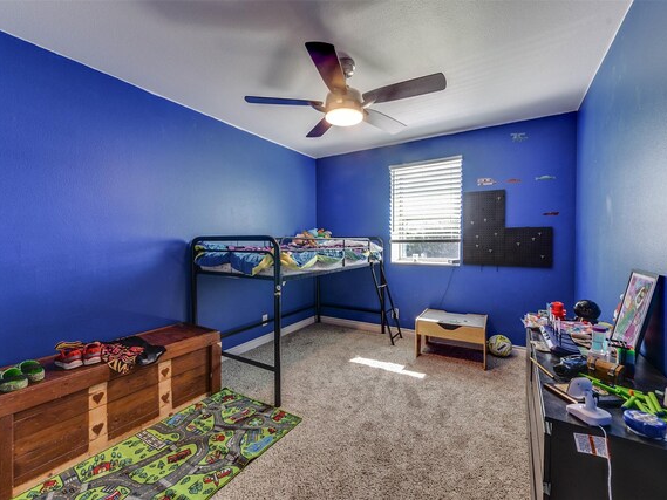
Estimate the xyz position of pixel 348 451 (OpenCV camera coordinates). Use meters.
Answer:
(0.09, 1.18, 1.75)

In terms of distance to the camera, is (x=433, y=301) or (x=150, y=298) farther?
(x=433, y=301)

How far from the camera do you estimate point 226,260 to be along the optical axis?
2.51 metres

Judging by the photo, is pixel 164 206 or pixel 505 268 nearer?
pixel 164 206

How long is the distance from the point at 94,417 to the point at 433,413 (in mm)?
2143

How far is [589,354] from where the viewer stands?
125cm

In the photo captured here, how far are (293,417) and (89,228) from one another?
1964 mm

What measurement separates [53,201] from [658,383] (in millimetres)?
3257

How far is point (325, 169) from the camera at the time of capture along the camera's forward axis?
4.45 m

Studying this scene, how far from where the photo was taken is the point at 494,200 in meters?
3.26

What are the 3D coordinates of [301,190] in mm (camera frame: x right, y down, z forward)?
(-449, -846, 4231)

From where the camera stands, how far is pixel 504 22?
171 centimetres

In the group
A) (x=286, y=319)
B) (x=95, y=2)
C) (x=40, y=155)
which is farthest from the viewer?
(x=286, y=319)

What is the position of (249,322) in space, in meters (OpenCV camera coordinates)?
(-0.95, 0.82, 3.38)

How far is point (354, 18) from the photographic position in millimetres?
1656

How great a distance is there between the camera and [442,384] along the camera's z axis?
2.54 metres

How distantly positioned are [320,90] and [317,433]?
2.54 metres

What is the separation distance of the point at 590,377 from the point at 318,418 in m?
1.58

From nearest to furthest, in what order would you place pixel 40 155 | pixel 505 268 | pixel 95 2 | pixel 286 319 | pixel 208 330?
pixel 95 2 → pixel 40 155 → pixel 208 330 → pixel 505 268 → pixel 286 319

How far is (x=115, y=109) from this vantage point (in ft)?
7.48

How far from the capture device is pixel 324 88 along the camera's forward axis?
7.90 ft

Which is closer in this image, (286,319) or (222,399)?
(222,399)

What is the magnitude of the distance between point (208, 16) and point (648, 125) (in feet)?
7.41
